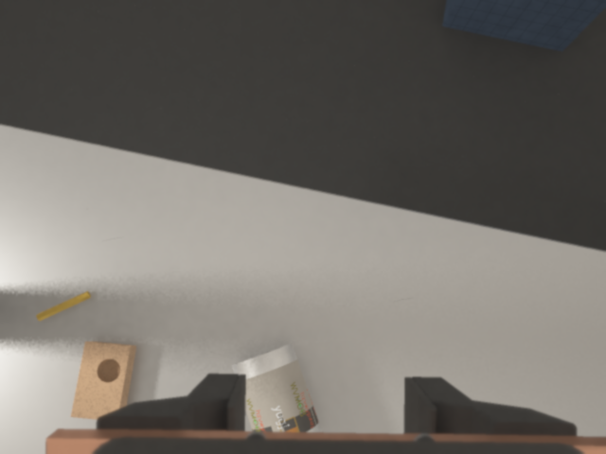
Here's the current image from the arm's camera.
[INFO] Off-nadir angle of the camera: 13 deg
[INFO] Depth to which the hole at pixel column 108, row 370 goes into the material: 1.3cm
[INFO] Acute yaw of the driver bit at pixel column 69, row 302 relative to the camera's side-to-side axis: 26 deg
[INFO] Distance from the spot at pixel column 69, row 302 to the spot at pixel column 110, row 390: 9.6cm
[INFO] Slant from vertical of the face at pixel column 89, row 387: 90 deg
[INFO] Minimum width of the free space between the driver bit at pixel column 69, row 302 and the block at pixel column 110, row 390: 3.9cm
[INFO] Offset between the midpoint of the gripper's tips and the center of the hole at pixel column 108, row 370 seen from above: 17.1cm
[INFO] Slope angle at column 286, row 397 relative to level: 19 deg
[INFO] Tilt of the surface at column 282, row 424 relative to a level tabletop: 1 deg
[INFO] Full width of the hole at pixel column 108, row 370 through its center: 2.1cm
